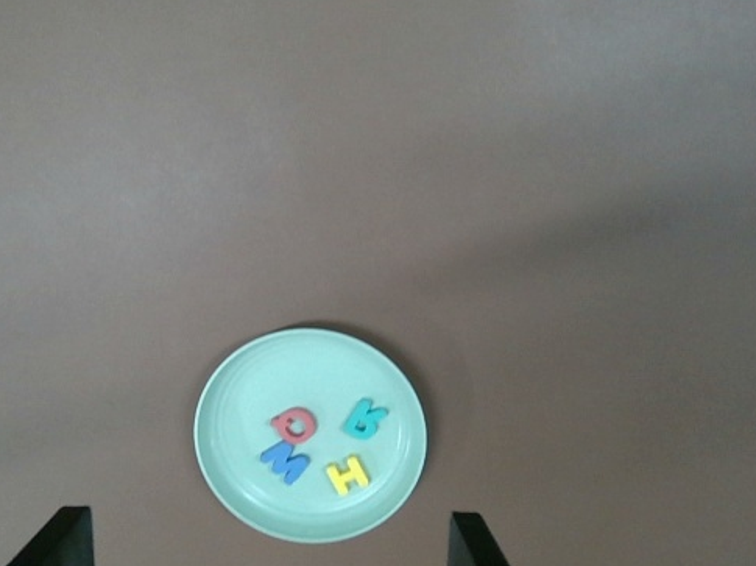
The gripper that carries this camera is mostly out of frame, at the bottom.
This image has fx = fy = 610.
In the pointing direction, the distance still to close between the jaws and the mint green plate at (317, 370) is thirty-six centimetres.
